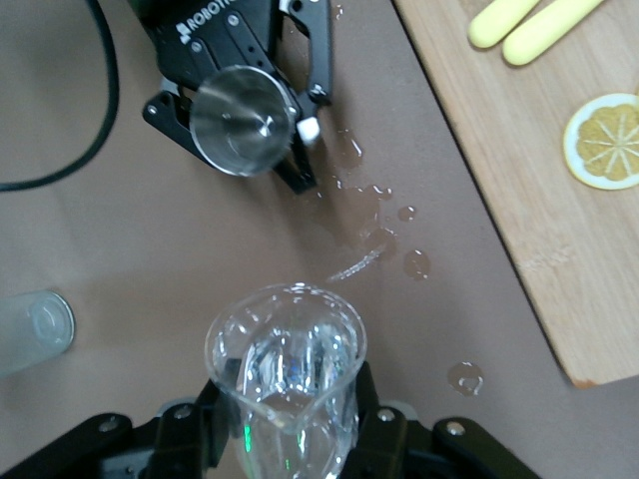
Prompt: How far would I have to move to get from the point at (142,343) to the cup at (286,368) in a straight line?
Response: 28.6 cm.

Prompt: In three-dimensional space, how far apart are the point at (474,92) and the point at (292,32)?
Response: 15.2 cm.

Prompt: Measure how far the point at (359,291) and the point at (79,168) are from each other.
Response: 30.0 cm.

Prompt: What's the distance to the point at (359,291) from the camera position?
Response: 31.5 cm.

Prompt: Please report the distance between the lens and the point at (402,38).
Response: 28.7 cm.

Prompt: Is the point at (499,92) out past 18 cm from the camera?
Response: Yep.

Prompt: Which one is deeper in the image, the point at (79,168) or the cup at (286,368)?
Response: The point at (79,168).

Prompt: I want to know how far the point at (292,32) is from the camera.
Response: 30.9 cm.

